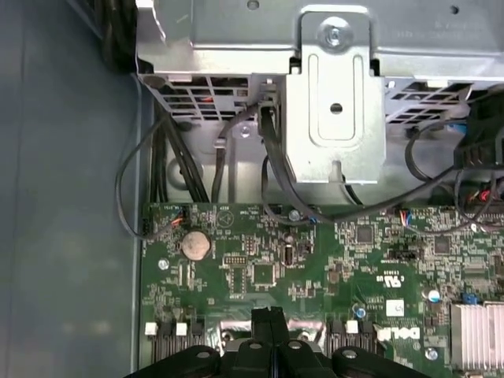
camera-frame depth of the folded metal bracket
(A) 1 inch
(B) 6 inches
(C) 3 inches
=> B
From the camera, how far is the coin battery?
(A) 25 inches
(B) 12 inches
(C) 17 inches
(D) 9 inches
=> D
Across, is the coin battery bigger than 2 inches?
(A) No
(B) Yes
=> A
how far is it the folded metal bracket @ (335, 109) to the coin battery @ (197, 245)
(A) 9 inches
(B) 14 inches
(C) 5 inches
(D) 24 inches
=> C
